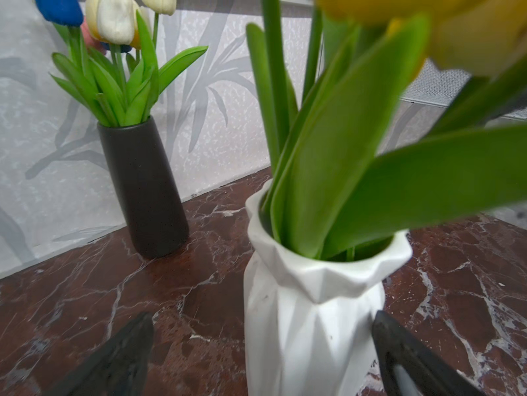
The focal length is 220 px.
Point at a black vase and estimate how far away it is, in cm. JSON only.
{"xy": [137, 160], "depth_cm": 30.3}
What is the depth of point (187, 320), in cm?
30.5
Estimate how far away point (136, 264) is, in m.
0.380
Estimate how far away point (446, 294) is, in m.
0.337
